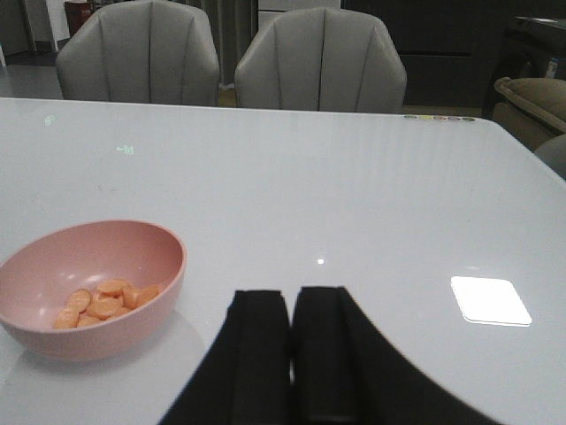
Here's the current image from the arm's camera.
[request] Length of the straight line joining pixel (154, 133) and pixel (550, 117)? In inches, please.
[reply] Just about 43.4 inches.
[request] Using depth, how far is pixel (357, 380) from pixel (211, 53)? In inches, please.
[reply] About 49.5 inches apart.
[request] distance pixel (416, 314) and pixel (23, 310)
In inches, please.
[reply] I get 11.9 inches.
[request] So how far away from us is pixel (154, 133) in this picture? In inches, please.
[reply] 29.4 inches from the camera.
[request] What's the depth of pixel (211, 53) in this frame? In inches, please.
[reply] I'd say 48.8 inches.
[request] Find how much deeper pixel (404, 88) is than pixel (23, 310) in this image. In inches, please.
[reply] Roughly 32.7 inches farther from the camera.
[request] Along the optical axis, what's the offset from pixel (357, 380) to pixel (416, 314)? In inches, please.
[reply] That's about 11.0 inches.
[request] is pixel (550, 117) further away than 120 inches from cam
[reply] No
